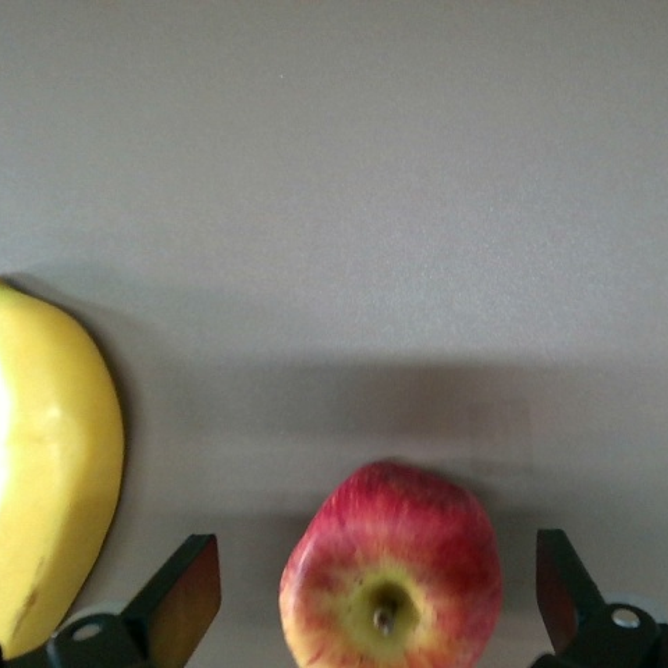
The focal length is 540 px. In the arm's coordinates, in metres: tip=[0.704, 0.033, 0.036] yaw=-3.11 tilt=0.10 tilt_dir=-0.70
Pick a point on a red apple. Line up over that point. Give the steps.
Red apple: at (390, 586)
Spot straight below the gripper: (381, 543)
Gap right in the picture ≈ 0.003 m
Gap up in the picture ≈ -0.010 m
Picture right, in the arm's axes = (cos(yaw), sin(yaw)) = (cos(-3.11), sin(-3.11)) = (-1.000, -0.032)
Picture up, in the arm's axes = (-sin(yaw), cos(yaw)) = (0.032, -1.000)
Move = gap right × picture right + gap up × picture up = 0.003 × (-1.000, -0.032) + (-0.010) × (0.032, -1.000) = (-0.003, 0.010) m
Goal = tip + move = (0.704, 0.033) + (-0.003, 0.010) = (0.701, 0.043) m
Length of the move = √((-0.003)² + 0.010²) = 0.010 m
Lined up already (within 0.02 m)? 0.010 < 0.02, so yes
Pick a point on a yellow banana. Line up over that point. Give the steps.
Yellow banana: at (41, 473)
Spot straight below the gripper: (381, 543)
Gap right in the picture ≈ -0.120 m
Gap up in the picture ≈ 0.018 m
Picture right, in the arm's axes = (cos(yaw), sin(yaw)) = (cos(-3.11), sin(-3.11)) = (-1.000, -0.032)
Picture up, in the arm's axes = (-sin(yaw), cos(yaw)) = (0.032, -1.000)
Move = gap right × picture right + gap up × picture up = -0.120 × (-1.000, -0.032) + 0.018 × (0.032, -1.000) = (0.121, -0.014) m
Goal = tip + move = (0.704, 0.033) + (0.121, -0.014) = (0.825, 0.019) m
Length of the move = √(0.121² + (-0.014)²) = 0.122 m
Lined up already (within 0.02 m)? 0.122 ≥ 0.02, so no
